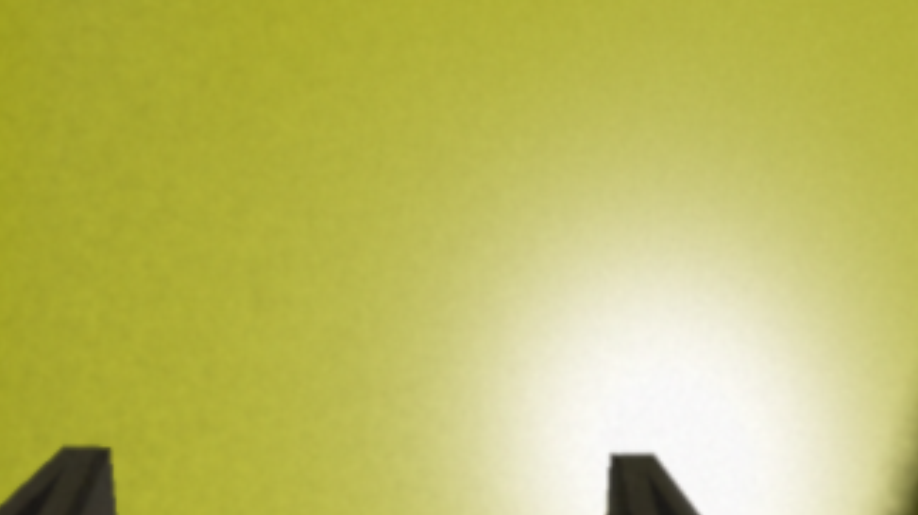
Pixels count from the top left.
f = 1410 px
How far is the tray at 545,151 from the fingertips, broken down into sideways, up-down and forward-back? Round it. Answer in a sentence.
Travel 2 cm to the right, 2 cm up and 7 cm forward.

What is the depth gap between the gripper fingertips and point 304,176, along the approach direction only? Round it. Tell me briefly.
Still 7 cm.

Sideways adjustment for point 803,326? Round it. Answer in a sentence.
It's 6 cm to the right.

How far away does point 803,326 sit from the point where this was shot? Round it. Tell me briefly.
Somewhere near 22 cm.

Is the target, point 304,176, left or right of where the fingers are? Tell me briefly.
Left, I think.

